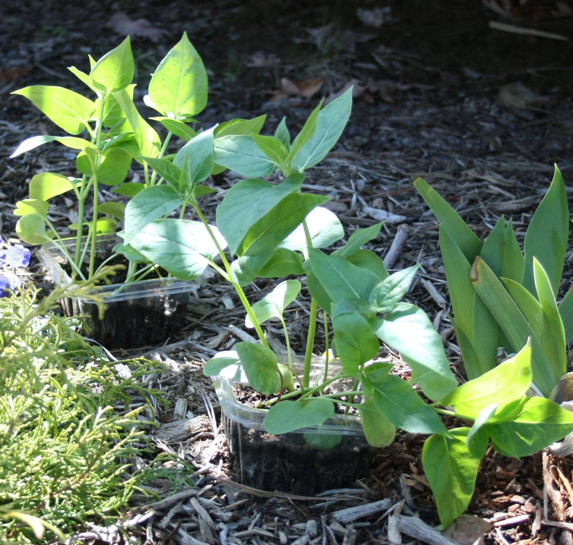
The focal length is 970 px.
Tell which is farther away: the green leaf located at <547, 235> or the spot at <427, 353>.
The green leaf located at <547, 235>
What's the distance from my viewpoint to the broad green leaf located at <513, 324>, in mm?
750 millimetres
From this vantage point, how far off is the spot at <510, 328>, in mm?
751 millimetres
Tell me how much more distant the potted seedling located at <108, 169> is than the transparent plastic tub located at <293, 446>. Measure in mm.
163 millimetres
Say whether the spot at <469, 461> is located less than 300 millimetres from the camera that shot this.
No
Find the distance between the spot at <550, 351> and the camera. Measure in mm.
752 millimetres
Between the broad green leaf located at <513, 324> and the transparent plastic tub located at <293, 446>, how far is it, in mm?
195 millimetres
